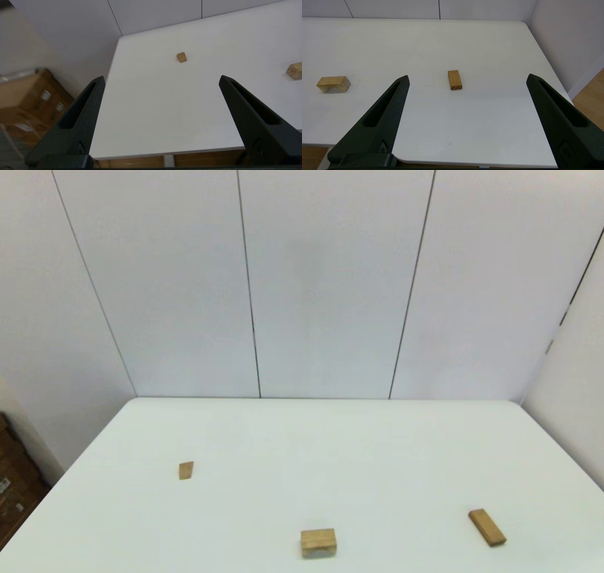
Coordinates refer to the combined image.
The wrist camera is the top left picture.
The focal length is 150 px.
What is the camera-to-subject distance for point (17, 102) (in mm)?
863

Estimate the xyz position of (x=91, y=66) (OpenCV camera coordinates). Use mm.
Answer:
(-392, -128, 961)

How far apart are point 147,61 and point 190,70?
6.60 inches

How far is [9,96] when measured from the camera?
916mm

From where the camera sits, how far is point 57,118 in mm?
1093

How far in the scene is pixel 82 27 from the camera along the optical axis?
2.504 ft

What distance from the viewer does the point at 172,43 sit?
631mm

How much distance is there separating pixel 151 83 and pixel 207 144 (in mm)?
251

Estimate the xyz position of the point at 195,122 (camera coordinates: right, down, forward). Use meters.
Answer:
(0.105, 0.089, 0.379)

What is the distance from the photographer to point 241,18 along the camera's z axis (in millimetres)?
643

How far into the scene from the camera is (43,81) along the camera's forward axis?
3.314 ft

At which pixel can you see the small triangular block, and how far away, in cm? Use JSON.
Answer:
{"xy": [181, 57], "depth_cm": 53.7}

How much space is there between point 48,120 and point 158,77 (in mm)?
915

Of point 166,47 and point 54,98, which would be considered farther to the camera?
point 54,98

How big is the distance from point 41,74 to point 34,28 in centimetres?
34.7

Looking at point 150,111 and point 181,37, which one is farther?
point 181,37

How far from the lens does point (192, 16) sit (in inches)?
28.08

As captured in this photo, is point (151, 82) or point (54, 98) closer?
point (151, 82)
